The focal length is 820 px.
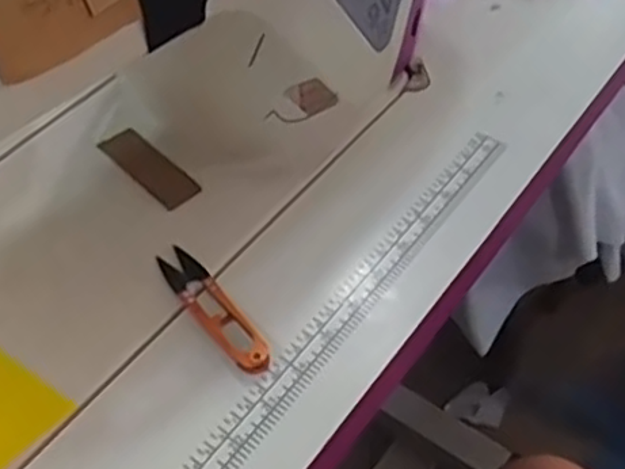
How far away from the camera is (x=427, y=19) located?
616 mm

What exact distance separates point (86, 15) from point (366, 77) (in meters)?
0.23

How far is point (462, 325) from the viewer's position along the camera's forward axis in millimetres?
1024

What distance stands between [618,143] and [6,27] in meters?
0.79

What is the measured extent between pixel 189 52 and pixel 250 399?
20.5 cm

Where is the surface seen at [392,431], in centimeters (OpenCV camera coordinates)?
(11.3, 27.9, 115.1)

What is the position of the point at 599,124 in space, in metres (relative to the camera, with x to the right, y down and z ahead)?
(0.346, -0.133, 0.968)

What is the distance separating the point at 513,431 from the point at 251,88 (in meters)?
0.88

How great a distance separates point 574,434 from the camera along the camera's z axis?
115.9cm

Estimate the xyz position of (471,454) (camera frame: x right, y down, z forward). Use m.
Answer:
(0.210, 0.291, 1.070)

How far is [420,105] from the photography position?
0.56m

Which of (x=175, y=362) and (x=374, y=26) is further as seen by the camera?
(x=374, y=26)

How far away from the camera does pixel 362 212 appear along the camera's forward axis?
0.57 m

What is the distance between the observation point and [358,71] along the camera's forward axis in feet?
1.73

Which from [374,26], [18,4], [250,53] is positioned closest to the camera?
[18,4]

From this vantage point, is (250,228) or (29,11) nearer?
(29,11)

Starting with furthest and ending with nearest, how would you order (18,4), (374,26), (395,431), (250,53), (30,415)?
(395,431)
(374,26)
(250,53)
(30,415)
(18,4)

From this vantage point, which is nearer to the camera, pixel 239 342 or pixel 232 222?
pixel 239 342

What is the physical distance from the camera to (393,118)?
56.6cm

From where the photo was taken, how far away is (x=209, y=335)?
0.45 m

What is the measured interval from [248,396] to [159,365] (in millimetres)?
54

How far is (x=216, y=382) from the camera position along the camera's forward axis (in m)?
0.43

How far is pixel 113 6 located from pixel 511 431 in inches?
40.05
